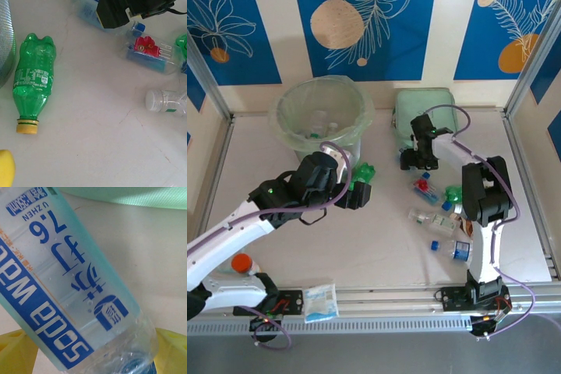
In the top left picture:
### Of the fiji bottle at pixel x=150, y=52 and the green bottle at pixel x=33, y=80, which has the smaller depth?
The green bottle

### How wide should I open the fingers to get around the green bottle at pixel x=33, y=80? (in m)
0.056 m

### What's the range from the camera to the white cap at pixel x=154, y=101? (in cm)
35.8 cm

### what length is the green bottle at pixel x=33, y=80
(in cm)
15.5 cm

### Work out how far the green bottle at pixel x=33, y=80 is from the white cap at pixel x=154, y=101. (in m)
0.206 m

